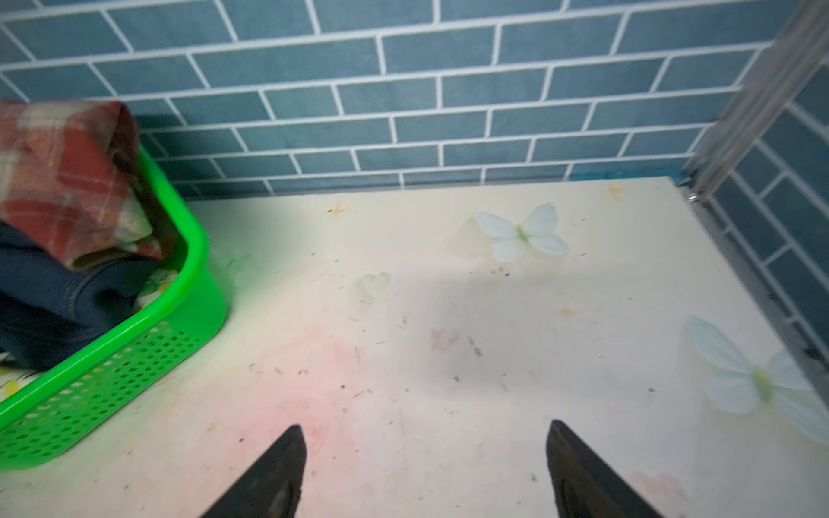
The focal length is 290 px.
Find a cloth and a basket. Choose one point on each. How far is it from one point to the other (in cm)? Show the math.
Cloth: pixel (79, 200), depth ≈ 25.4 cm
Basket: pixel (108, 378), depth ≈ 24.7 cm
Difference in the image plane ≈ 14.7 cm
Depth difference = 25.4 - 24.7 = 0.7 cm
Straight-line distance = √(difference in the image plane² + depth difference²) = √(14.7² + 0.7²) = 14.7 cm
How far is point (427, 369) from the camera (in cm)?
28.1
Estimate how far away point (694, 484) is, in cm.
21.9
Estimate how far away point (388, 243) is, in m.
0.372
